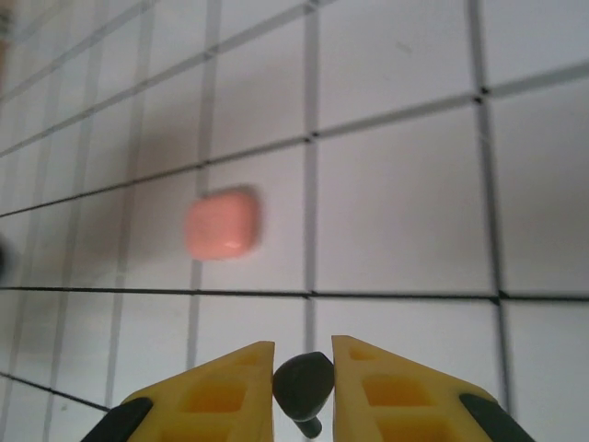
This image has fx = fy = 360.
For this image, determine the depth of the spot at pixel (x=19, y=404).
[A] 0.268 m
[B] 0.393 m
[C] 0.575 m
B
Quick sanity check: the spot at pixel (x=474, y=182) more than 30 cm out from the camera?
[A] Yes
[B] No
B
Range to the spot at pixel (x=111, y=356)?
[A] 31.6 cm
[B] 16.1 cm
A
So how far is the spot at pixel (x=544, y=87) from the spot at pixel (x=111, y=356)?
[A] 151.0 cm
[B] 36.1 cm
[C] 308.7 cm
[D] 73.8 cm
B
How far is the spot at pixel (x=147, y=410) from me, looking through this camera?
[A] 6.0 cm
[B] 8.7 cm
A
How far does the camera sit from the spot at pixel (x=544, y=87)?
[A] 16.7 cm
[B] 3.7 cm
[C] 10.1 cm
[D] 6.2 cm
A
